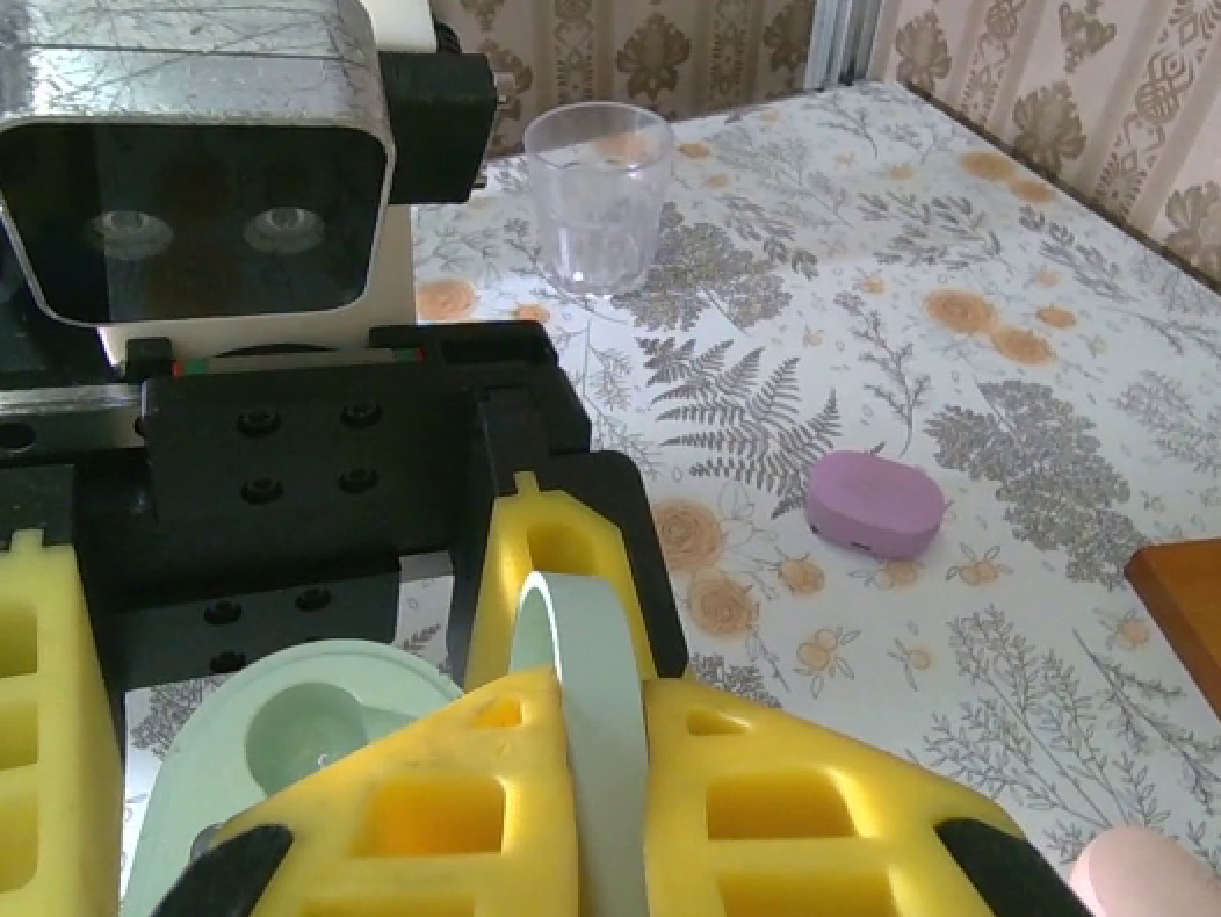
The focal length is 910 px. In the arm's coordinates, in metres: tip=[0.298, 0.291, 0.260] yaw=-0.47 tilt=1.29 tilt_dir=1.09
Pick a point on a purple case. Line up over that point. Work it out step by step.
Purple case: pixel (876, 504)
Going straight down, the gripper lands at: (612, 720)
Offset right in the image ≈ 0.124 m
Offset up in the image ≈ 0.213 m
Image right, in the arm's axes = (cos(yaw), sin(yaw)) = (cos(-0.47), sin(-0.47)) = (0.892, -0.453)
Image up, in the arm's axes = (-sin(yaw), cos(yaw)) = (0.453, 0.892)
Move = offset right × image right + offset up × image up = 0.124 × (0.892, -0.453) + 0.213 × (0.453, 0.892) = (0.207, 0.134) m
New position = tip + move = (0.298, 0.291) + (0.207, 0.134) = (0.505, 0.425) m
Length of the move = √(0.207² + 0.134²) = 0.247 m
Lined up before moving (within 0.02 m)? 0.247 ≥ 0.02, so no
